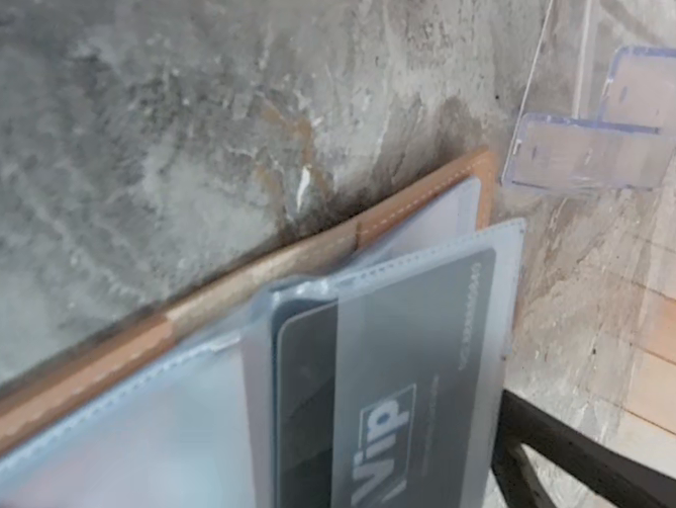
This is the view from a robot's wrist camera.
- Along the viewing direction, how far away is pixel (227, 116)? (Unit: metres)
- 0.107 metres.
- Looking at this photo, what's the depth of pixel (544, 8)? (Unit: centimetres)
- 18.6 centimetres.
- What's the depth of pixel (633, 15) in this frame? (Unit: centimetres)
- 25.9 centimetres.
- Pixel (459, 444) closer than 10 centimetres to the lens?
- No.
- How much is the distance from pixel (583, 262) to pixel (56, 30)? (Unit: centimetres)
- 29.3 centimetres.
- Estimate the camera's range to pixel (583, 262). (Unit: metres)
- 0.328 metres.
